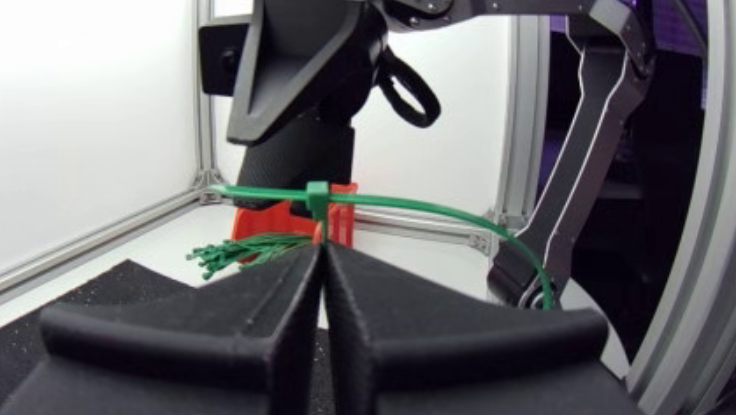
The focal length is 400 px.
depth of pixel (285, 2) 15.1 cm
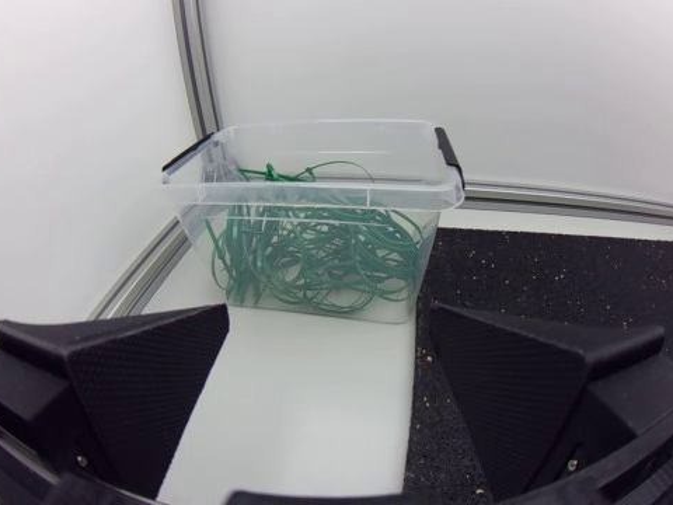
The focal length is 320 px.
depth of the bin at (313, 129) 37.9 cm
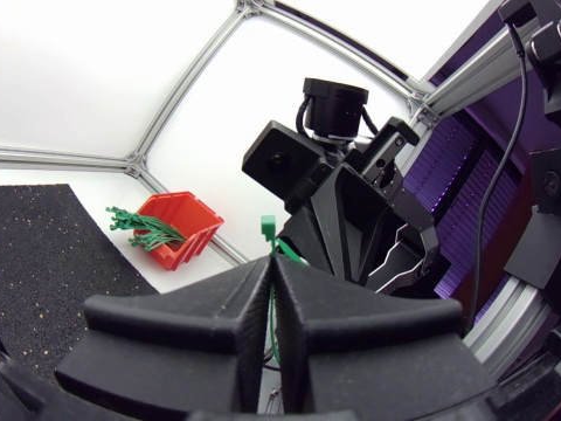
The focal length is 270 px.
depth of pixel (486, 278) 174.7 cm
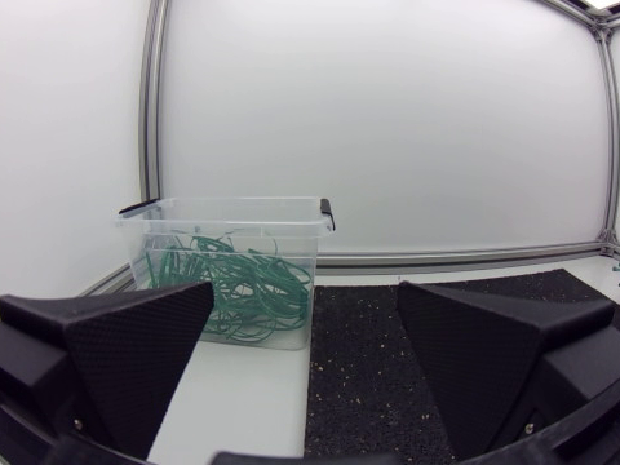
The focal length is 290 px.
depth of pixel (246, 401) 26.9 cm
